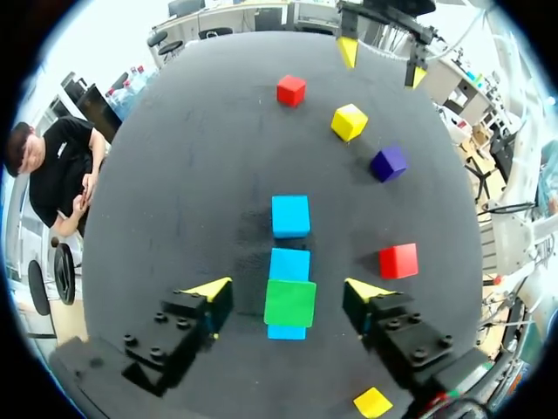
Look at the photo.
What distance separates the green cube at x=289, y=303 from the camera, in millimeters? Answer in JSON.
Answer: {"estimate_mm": 105}
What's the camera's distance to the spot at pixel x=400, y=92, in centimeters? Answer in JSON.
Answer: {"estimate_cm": 27.3}
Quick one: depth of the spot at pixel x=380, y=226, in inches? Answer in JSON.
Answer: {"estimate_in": 7.2}
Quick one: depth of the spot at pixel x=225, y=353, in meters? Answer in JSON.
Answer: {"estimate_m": 0.137}
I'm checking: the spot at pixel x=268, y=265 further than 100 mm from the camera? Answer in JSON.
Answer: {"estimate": true}
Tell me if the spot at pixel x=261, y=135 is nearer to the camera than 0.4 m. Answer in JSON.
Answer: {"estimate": true}
